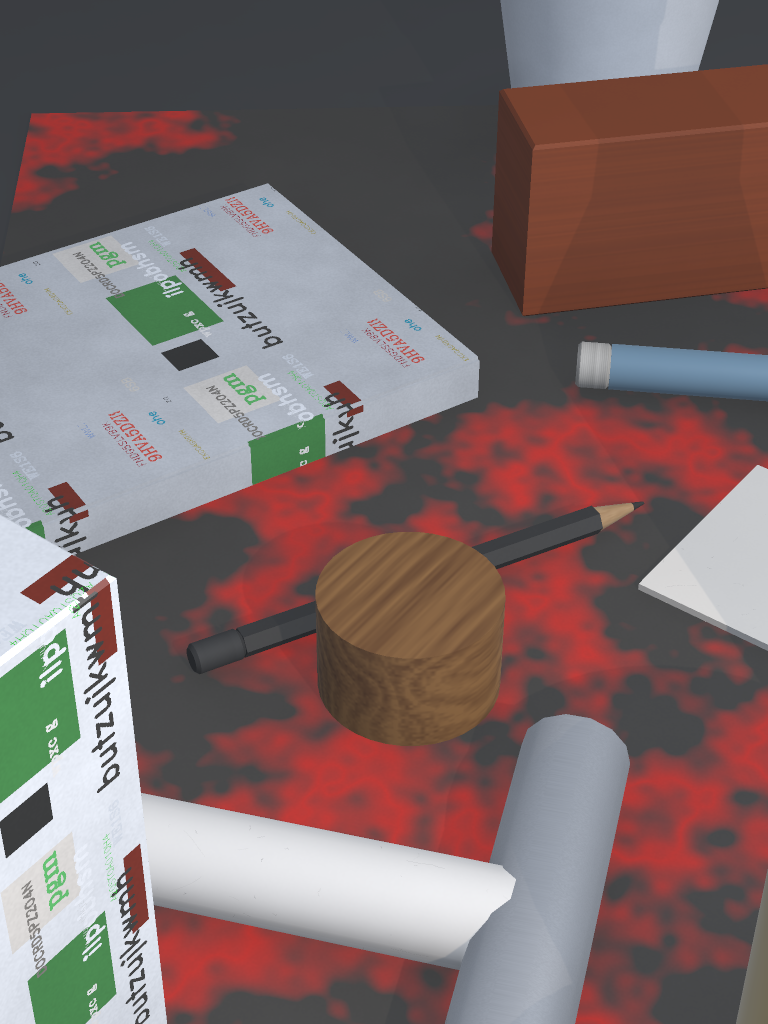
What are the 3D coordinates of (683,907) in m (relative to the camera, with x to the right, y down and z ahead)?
(0.070, 0.093, 0.442)

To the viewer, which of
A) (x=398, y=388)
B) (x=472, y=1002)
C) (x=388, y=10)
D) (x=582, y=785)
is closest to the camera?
(x=472, y=1002)

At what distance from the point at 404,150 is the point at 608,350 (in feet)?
0.558

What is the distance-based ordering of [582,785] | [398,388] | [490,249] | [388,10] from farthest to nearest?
[388,10], [490,249], [398,388], [582,785]

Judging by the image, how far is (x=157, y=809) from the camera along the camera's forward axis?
1.413 ft

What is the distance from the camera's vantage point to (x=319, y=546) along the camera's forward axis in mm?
543

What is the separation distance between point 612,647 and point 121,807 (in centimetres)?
22.0

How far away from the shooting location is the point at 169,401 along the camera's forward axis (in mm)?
571

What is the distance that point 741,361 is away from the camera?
1.939 ft

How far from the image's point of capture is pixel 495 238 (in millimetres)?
658

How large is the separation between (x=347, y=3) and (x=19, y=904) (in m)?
0.605

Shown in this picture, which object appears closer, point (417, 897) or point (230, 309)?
point (417, 897)

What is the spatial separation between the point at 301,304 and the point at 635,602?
0.529 feet

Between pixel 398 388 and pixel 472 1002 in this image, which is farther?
pixel 398 388

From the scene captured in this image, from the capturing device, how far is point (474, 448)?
57.9cm

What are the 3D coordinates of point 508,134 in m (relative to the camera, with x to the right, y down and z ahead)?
(0.041, -0.125, 0.622)

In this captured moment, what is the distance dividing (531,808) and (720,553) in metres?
0.135

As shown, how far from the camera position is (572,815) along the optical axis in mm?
429

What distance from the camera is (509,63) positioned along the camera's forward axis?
71.4cm

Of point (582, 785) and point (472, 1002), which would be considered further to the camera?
point (582, 785)

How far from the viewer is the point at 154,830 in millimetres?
427

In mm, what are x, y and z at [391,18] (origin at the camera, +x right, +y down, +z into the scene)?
(3, -216, 821)

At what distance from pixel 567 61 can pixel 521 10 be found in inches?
0.98
